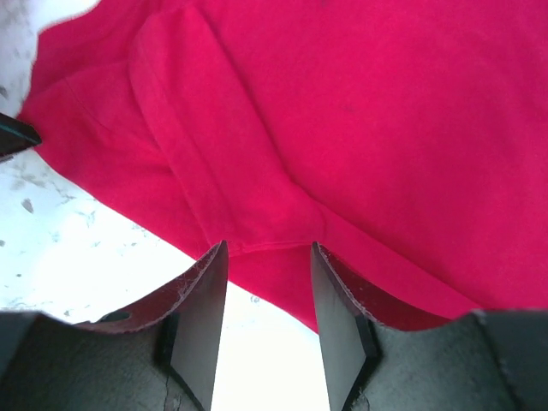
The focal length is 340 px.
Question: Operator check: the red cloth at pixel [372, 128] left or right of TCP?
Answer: right

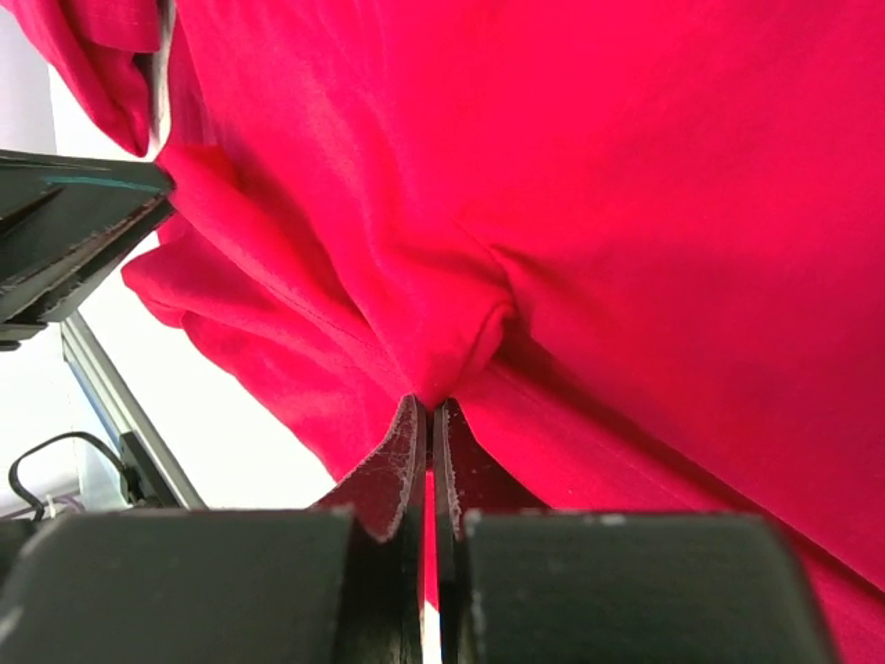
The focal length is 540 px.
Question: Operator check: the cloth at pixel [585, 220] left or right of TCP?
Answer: right

